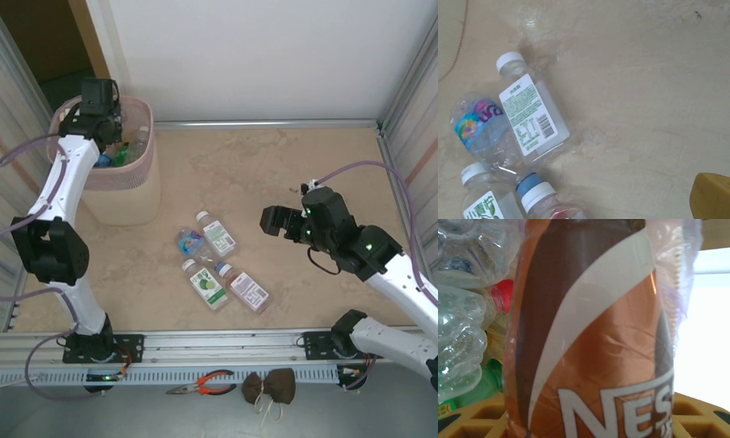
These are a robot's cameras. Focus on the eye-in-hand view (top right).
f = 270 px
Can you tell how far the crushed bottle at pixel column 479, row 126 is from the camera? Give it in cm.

The depth is 35.0 cm.

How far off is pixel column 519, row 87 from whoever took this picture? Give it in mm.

The camera is 348 mm from pixel column 519, row 87.

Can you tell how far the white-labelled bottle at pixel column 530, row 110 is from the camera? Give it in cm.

33.7 cm, roughly.

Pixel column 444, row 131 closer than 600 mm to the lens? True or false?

True

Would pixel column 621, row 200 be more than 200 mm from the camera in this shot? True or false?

True

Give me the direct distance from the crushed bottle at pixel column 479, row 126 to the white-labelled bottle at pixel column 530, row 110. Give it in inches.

2.9 in or so.

